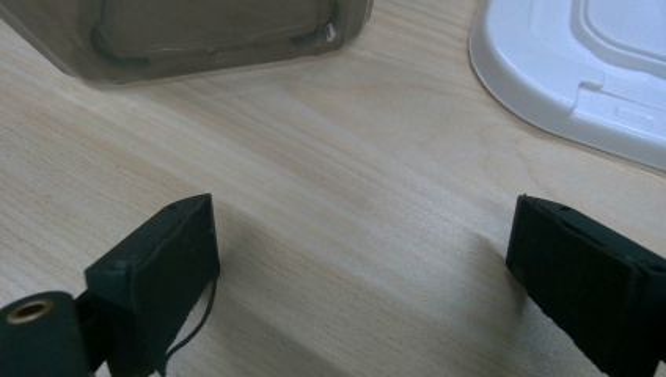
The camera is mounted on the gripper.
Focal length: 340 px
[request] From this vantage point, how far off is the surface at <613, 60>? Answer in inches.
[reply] The surface at <613, 60> is at a depth of 5.0in.
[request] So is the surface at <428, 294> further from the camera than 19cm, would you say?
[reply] No
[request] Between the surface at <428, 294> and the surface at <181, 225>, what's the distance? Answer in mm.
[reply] Measured in 3D, the distance from the surface at <428, 294> to the surface at <181, 225> is 68mm.
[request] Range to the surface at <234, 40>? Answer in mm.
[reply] In this image, the depth of the surface at <234, 40> is roughly 138mm.
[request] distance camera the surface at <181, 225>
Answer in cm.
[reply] Relative to the camera, the surface at <181, 225> sits at a depth of 7.0cm.
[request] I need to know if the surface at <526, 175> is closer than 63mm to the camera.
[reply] No
